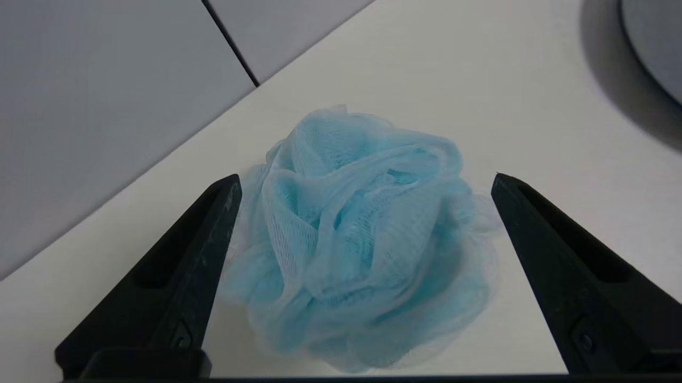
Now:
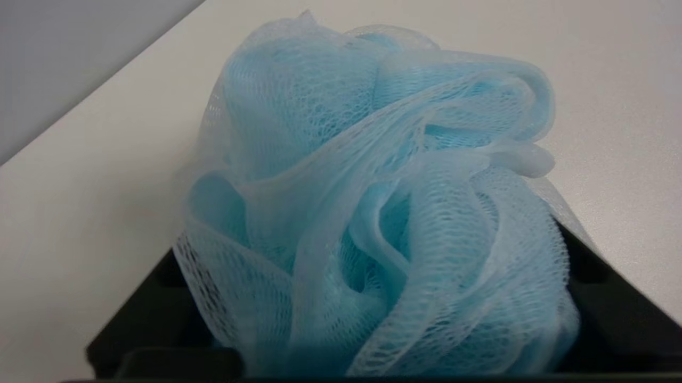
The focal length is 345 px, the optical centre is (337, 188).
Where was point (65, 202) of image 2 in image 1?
[146, 227]
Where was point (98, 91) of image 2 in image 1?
[172, 153]
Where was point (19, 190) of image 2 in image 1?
[115, 219]
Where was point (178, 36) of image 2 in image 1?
[227, 118]
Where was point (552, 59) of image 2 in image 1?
[466, 130]
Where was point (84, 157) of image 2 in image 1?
[161, 196]
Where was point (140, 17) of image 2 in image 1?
[206, 108]
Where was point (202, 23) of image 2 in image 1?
[242, 110]
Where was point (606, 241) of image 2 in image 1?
[505, 244]
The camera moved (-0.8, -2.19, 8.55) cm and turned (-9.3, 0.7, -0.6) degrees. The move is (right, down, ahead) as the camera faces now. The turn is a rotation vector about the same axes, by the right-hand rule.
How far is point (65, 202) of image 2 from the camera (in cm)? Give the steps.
Match in image 1: (146, 227)
Lens distortion: small
Without the rotation = (146, 227) rotated by (9.3, -0.7, 0.6) degrees = (141, 169)
Shift in x = 141 − 65 = 76 px
Pixels from centre = 141 − 337 = -196 px
Depth = (focal length × move right − pixels from centre × move ahead) / shift = (345 × (-0.8) − (-196) × 8.55) / 76 = (-276 − (-1675.8)) / 76 = 1399.8 / 76 = 18.4 cm
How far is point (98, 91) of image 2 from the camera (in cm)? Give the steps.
Match in image 1: (172, 153)
Lens distortion: small
Without the rotation = (172, 153) rotated by (9.3, -0.7, 0.6) degrees = (162, 93)
Shift in x = 162 − 98 = 64 px
Pixels from centre = 162 − 337 = -175 px
Depth = (focal length × move right − pixels from centre × move ahead) / shift = (345 × (-0.8) − (-175) × 8.55) / 64 = (-276 − (-1496.25)) / 64 = 1220.25 / 64 = 19.1 cm
